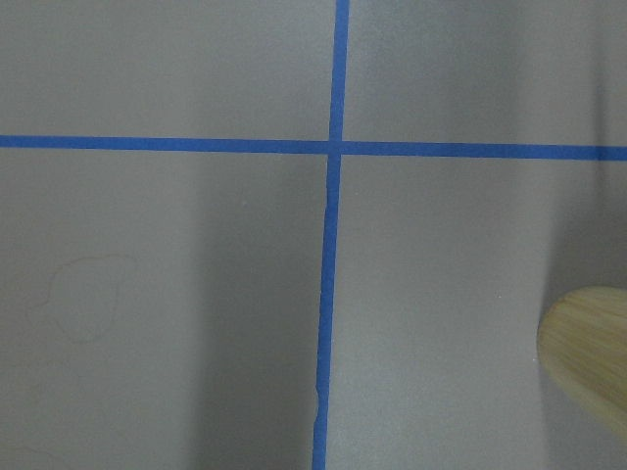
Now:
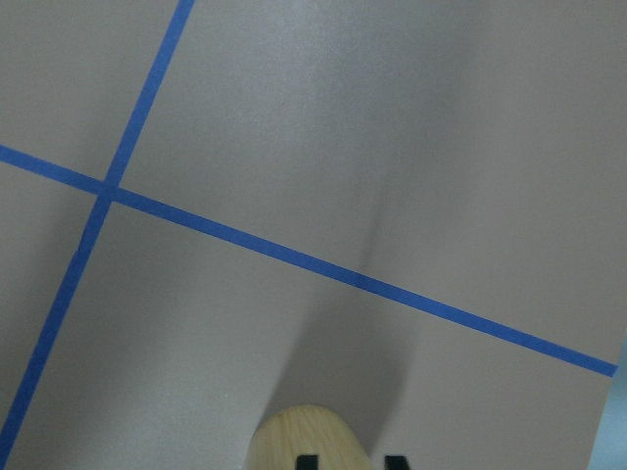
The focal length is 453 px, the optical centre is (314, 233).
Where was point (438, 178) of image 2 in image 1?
out of view
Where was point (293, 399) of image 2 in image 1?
[567, 284]
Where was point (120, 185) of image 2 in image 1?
[343, 139]
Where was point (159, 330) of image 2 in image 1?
[419, 254]
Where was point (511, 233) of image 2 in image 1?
out of view
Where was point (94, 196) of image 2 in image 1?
[325, 155]
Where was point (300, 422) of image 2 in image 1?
[595, 295]
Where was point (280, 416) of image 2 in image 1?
[564, 301]
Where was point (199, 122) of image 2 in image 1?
[393, 57]
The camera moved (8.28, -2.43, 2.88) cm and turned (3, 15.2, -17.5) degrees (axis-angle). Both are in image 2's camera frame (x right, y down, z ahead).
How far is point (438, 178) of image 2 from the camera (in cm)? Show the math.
In image 1: out of view, so can't triangulate
Depth ≈ 33.8 cm
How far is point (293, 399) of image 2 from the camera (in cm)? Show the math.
In image 1: (567, 284)
Lens distortion: small
With the camera's turn undone = (567, 284) rotated by (-3, -15.2, 17.5) degrees = (403, 352)
Parallax in x = 403 − 293 = 110 px
Pixels from centre = 403 − 314 = 89 px
Depth = (focal length × move right − pixels from centre × move ahead) ÷ parallax = (453 × 8.28 − 89 × 2.88) ÷ 110 = (3750.84 − 256.32) ÷ 110 = 3494.52 ÷ 110 = 31.8 cm
